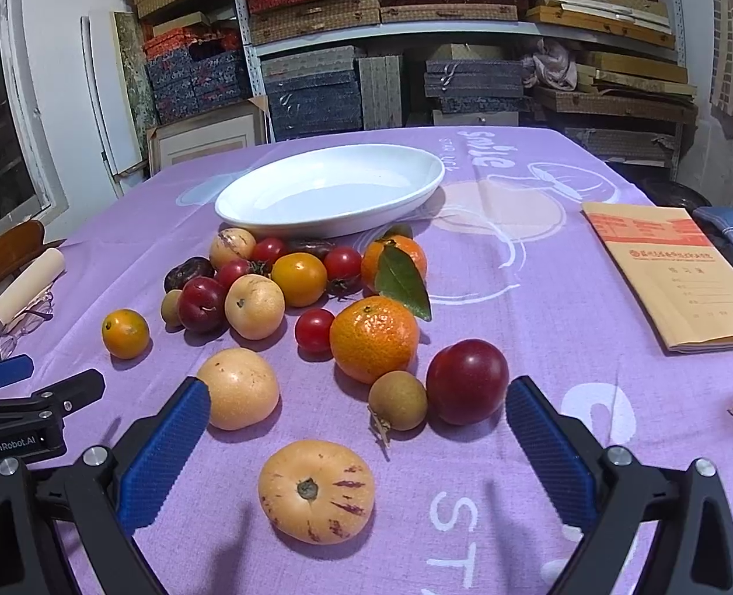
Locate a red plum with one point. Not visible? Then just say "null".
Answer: [468, 380]
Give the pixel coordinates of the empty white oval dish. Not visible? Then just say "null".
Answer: [331, 187]
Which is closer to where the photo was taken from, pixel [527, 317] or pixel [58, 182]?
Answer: It looks like pixel [527, 317] is nearer.
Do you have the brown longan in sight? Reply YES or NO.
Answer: YES
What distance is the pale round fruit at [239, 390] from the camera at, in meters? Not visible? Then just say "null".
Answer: It's roughly 0.164m from the lens.
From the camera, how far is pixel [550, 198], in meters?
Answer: 0.367m.
